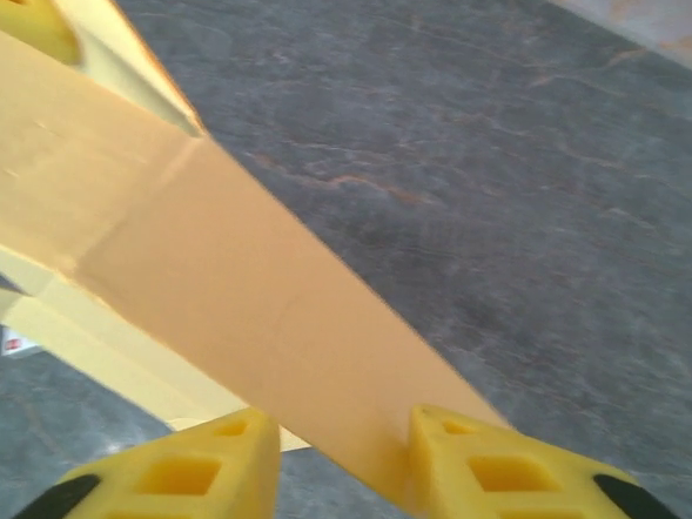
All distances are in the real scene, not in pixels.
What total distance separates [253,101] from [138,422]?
308 mm

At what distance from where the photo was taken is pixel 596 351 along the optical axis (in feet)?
1.019

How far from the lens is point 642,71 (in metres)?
0.391

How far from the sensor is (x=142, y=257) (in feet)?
0.257

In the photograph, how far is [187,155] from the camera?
0.085 metres

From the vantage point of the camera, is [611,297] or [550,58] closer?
[611,297]

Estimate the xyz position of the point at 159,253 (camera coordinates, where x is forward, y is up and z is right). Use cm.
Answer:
(8.0, 0.1, -3.3)

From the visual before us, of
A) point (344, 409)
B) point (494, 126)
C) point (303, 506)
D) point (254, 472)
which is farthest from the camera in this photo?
point (494, 126)

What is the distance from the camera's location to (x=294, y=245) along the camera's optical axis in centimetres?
9.5

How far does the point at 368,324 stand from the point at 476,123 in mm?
343

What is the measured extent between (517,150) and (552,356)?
171mm

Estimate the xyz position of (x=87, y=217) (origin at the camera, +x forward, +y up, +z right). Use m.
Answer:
(0.075, 0.007, -0.043)

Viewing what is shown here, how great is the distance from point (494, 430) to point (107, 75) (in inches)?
4.24

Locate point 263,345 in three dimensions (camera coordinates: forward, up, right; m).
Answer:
(0.088, -0.016, -0.016)

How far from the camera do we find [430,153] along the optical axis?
1.297 ft

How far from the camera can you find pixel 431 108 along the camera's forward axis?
41.3 cm

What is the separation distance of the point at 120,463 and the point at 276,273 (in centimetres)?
4.1

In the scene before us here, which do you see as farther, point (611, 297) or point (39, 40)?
point (611, 297)

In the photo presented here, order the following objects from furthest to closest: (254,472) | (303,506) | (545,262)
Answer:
(545,262) → (303,506) → (254,472)

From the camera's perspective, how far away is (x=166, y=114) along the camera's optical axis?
90mm

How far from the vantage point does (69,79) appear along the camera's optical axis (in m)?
0.077

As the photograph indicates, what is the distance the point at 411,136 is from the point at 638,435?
0.278 metres
